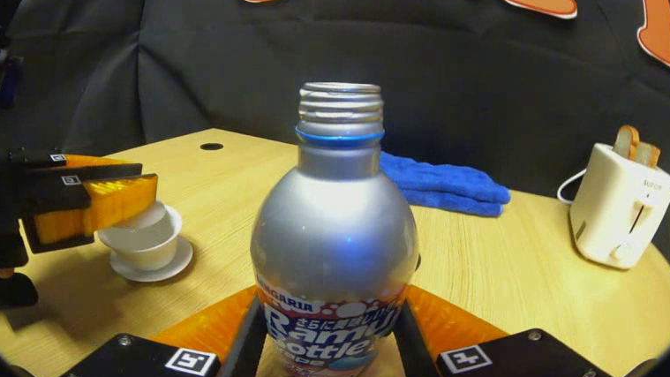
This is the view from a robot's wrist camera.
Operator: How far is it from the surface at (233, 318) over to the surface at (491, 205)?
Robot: about 397 mm
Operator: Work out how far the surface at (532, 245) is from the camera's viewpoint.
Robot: about 312 mm
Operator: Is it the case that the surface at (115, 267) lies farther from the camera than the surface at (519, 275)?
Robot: no
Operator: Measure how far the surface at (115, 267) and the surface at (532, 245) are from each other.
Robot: about 493 mm
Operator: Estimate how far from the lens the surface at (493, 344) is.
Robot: about 72 mm
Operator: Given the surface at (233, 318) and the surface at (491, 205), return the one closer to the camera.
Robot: the surface at (233, 318)
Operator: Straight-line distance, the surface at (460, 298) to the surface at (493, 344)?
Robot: about 184 mm
